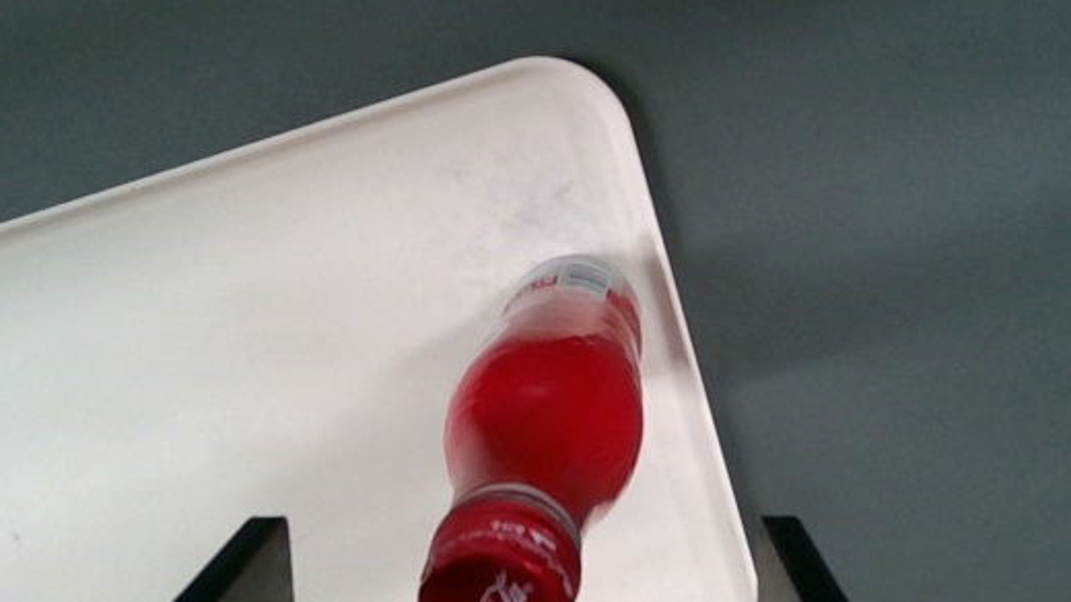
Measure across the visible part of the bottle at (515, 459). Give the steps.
Physical span ≈ 4.4 cm
Edges: (445, 430), (613, 500)
Apparent span = sqrt((613 - 445)^2 + (500 - 430)^2) = 182 px
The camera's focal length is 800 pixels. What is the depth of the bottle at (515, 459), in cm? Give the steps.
Distance = focal length * physical span / apparent span = 800 * 4.4 / 182 = 19.3 cm
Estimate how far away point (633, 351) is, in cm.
25.9
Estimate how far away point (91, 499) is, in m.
0.335
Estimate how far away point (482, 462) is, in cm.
17.2
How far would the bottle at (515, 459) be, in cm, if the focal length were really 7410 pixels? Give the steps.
Distance = focal length * physical span / apparent span = 7410 * 4.4 / 182 = 179.1 cm
